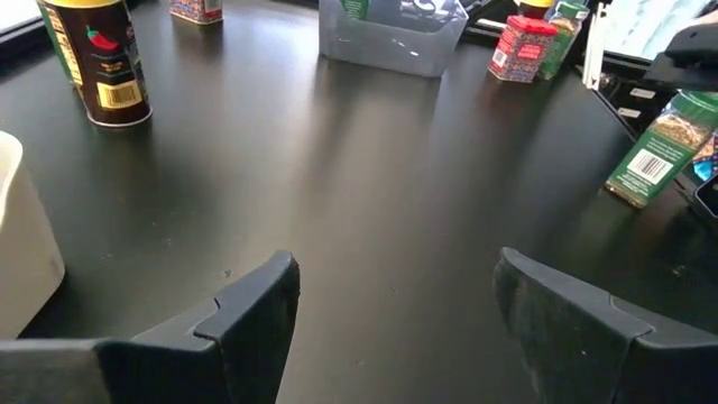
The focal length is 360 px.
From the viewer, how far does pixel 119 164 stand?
0.323 metres

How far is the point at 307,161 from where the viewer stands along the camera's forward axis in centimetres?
37.5

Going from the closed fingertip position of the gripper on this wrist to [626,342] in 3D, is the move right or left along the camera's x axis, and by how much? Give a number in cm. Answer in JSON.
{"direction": "right", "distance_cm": 3.3}

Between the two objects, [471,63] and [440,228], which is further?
[471,63]

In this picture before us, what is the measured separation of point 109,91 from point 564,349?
402 mm

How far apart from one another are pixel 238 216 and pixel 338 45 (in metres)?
0.369

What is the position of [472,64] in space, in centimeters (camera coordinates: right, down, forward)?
(21.0, -27.3, 68.4)

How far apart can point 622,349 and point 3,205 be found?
0.237 meters

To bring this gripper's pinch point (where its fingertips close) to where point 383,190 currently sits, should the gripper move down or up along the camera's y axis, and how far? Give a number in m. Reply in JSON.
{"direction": "up", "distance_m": 0.037}

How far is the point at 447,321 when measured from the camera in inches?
10.34

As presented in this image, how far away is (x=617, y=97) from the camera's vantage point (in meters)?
0.840

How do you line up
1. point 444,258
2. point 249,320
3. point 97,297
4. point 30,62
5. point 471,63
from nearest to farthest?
point 249,320 < point 97,297 < point 444,258 < point 30,62 < point 471,63

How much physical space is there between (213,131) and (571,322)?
1.261ft

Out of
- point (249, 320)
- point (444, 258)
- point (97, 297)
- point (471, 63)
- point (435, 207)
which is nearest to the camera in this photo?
point (249, 320)

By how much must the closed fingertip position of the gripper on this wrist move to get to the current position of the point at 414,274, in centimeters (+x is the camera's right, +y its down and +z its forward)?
(3.2, 3.3, 18.0)

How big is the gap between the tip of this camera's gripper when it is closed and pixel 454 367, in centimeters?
16.2

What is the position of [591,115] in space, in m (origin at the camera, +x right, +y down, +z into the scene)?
(0.387, -0.158, 0.607)

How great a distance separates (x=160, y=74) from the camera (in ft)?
1.483

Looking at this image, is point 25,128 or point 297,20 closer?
point 25,128

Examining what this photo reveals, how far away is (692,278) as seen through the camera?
34.4 cm

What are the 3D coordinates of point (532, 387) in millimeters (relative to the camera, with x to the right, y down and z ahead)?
(112, 117, 236)

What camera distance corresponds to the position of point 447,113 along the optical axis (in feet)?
1.675

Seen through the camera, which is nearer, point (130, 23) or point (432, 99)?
point (130, 23)

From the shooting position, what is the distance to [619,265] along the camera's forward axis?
1.117 ft

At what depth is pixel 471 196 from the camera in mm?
379

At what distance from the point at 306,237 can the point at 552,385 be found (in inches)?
9.32

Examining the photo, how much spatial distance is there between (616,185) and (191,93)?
51.6 centimetres
